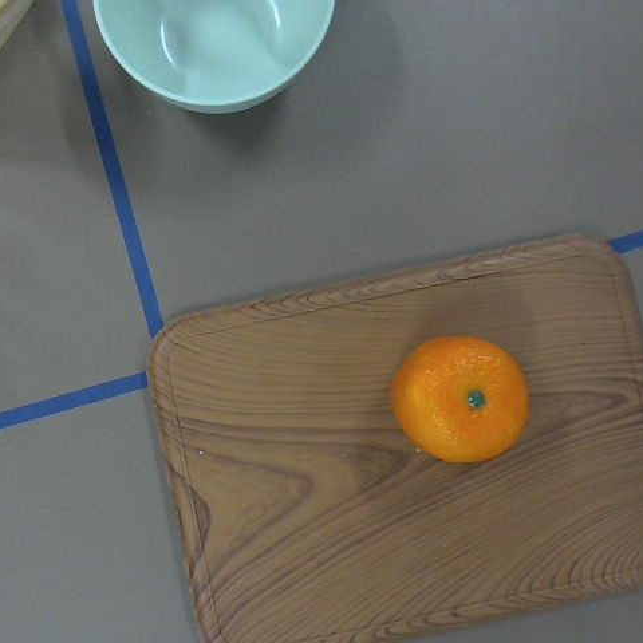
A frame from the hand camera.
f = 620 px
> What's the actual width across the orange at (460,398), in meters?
0.071 m
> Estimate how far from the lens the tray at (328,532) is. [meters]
0.367 m
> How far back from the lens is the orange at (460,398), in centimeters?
32.3 cm
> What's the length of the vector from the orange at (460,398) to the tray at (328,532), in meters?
0.114 m
